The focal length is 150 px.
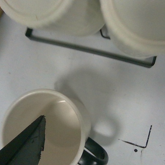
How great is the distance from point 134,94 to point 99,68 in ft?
0.229

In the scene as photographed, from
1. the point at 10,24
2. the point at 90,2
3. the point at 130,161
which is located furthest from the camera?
the point at 10,24

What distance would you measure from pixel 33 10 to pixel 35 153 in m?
0.095

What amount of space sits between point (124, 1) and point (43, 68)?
19.8cm

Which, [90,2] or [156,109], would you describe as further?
[156,109]

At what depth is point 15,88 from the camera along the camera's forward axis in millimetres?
262

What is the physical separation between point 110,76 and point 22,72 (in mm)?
157

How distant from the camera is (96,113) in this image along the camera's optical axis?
230mm

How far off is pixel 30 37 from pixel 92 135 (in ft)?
0.665

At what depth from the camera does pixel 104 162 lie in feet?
0.532

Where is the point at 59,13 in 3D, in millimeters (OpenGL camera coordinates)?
(-16, 47, -100)

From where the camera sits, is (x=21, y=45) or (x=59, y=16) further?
(x=21, y=45)

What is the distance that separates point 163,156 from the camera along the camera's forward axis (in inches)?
8.02

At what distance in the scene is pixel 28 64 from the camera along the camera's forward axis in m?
0.265

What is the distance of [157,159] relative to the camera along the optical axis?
20.5cm

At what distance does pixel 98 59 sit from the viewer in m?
0.242

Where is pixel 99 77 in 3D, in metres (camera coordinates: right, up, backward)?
(0.028, 0.008, -0.237)

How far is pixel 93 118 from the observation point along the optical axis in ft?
0.753

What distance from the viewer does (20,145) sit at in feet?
0.236

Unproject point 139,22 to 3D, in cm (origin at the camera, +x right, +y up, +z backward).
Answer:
(3.4, 3.6, -8.5)

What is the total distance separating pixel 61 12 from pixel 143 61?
0.169 metres

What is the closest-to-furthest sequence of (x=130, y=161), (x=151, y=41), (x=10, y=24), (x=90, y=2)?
(x=151, y=41)
(x=90, y=2)
(x=130, y=161)
(x=10, y=24)

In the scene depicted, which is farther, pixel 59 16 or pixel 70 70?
pixel 70 70
